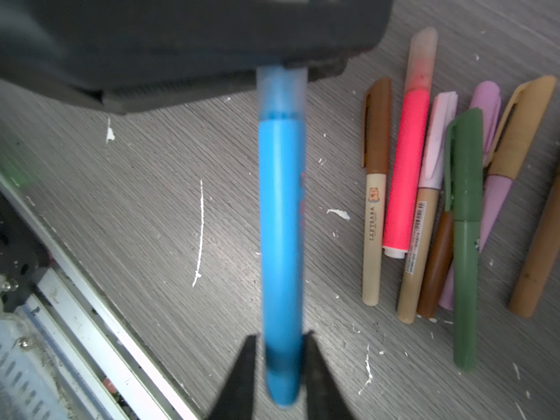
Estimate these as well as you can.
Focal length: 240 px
- gripper-frame offset to the blue pen cap at <282, 95>: 0in to the right / 3in up / 1in forward
